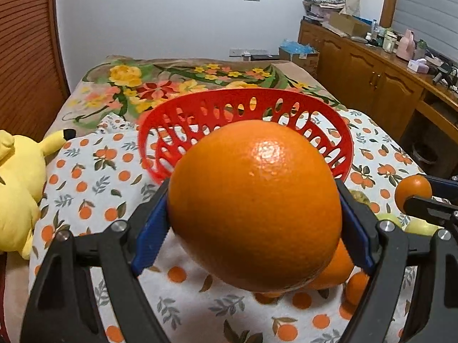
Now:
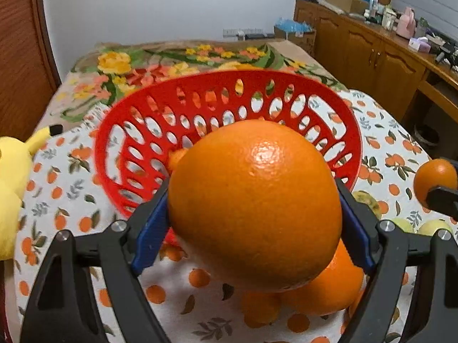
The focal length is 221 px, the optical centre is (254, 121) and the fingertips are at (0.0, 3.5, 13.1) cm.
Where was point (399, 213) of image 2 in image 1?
[389, 213]
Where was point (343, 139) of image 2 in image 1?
[338, 147]
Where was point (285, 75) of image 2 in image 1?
[290, 93]
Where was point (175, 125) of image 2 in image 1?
[197, 132]
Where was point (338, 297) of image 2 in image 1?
[334, 270]
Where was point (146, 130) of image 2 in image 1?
[174, 134]
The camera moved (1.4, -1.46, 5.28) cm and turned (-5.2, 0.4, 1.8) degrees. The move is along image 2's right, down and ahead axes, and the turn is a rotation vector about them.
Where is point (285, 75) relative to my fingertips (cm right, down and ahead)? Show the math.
Match in image 1: (290, 93)
Lens distortion: small
With the camera's turn undone = (290, 93) rotated by (5.2, -0.4, -1.8) degrees = (288, 71)
Disparity in y = 71 - 75 = -4 px, too small to triangulate
Depth ≈ 27.8 cm
Right of the camera ≈ 4.0 cm
Down from the camera ≈ -6.0 cm
Offset = (right, down, depth) - fingertips = (4.0, -6.0, 27.8) - (0.0, 3.5, 13.1) = (4.0, -9.5, 14.7) cm
Is that point where the fingertips would close? no
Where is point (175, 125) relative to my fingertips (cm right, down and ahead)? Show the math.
Match in image 1: (197, 132)
Lens distortion: too large to triangulate
Depth ≈ 26.6 cm
Right of the camera ≈ -10.0 cm
Down from the camera ≈ 0.4 cm
Offset = (right, down, depth) - fingertips = (-10.0, 0.4, 26.6) - (0.0, 3.5, 13.1) = (-10.0, -3.1, 13.5) cm
Is that point where the fingertips would close? no
